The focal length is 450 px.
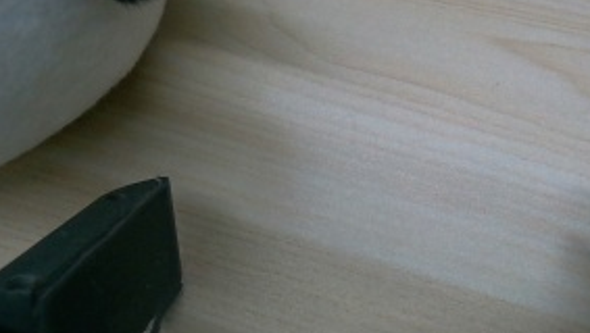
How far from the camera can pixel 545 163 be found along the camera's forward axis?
0.104 meters

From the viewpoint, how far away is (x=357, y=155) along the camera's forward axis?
0.111 metres

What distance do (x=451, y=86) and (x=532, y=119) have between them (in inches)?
0.89

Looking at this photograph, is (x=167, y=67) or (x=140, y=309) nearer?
(x=140, y=309)

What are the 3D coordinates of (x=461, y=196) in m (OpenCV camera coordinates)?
(0.039, 0.007, 0.103)

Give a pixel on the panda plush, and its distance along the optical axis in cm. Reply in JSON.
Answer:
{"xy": [7, 40], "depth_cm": 7.1}

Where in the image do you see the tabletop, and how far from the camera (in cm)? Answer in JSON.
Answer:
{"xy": [455, 71], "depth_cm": 11.9}

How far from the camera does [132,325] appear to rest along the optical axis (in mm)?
71

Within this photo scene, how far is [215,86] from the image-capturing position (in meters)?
0.126

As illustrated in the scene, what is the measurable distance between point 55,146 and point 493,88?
11.4cm

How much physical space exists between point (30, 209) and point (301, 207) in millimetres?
64

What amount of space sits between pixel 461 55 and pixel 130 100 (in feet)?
0.298

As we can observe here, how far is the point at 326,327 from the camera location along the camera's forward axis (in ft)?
0.310

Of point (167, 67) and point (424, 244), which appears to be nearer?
point (424, 244)

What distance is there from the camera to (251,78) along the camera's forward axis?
0.413ft

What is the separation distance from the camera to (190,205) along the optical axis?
11.1cm

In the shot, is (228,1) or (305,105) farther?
(228,1)

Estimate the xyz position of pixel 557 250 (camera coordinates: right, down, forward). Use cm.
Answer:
(5.8, 1.9, 9.4)

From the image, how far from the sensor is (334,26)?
0.131 metres
